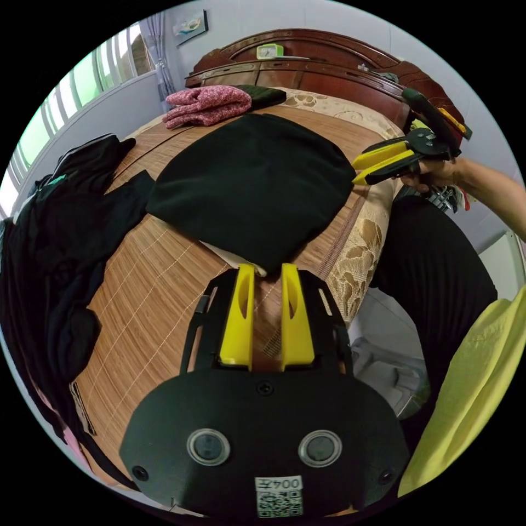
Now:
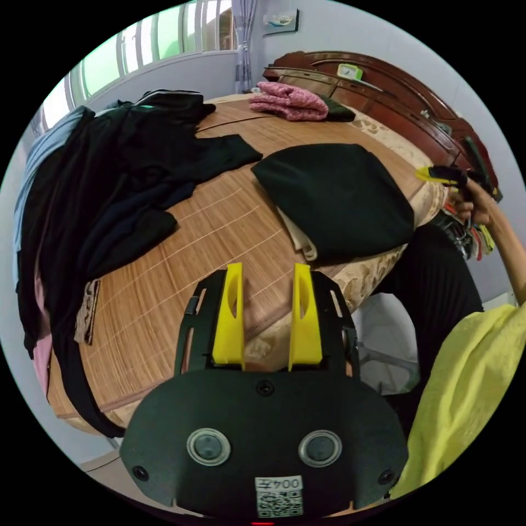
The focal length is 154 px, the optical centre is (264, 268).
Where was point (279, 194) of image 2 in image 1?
moved
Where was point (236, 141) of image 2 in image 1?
[142, 180]
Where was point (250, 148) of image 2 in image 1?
[153, 185]
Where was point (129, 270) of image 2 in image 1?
[87, 375]
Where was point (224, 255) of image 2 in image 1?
[141, 358]
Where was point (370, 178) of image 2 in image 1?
[305, 168]
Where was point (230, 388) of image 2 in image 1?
on the gripper
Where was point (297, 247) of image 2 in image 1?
hidden
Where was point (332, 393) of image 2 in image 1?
on the gripper
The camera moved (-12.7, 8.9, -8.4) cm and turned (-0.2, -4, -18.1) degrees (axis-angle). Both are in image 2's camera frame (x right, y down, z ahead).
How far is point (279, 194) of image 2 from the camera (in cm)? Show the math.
Same point in image 1: it moved, so can't triangulate
Estimated depth ≈ 25.0 cm
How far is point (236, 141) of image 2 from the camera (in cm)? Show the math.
Same point in image 1: (142, 180)
Lens distortion: too large to triangulate
Estimated depth ≈ 39.4 cm
